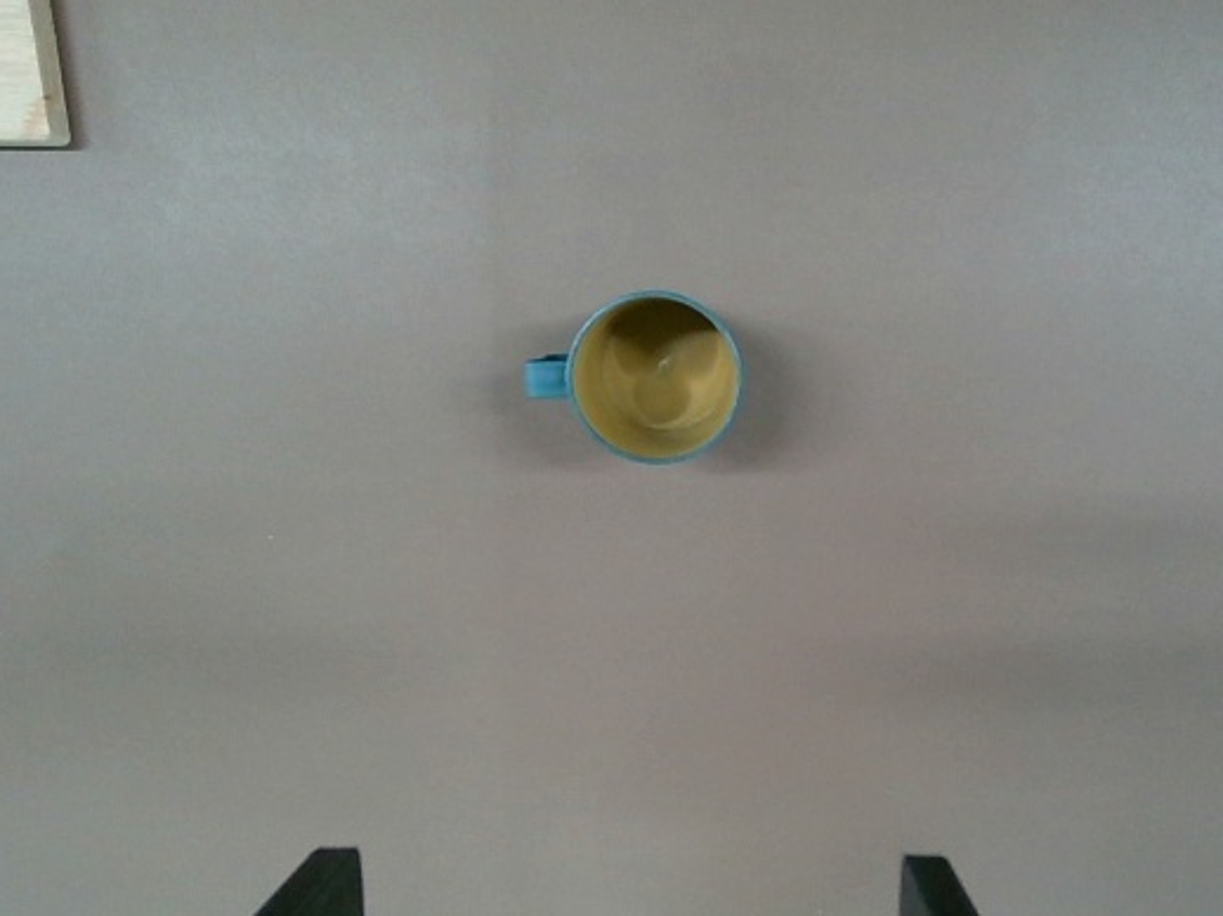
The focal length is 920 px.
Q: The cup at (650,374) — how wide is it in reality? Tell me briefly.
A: From the image, the width of the cup at (650,374) is estimated at 9.2 cm.
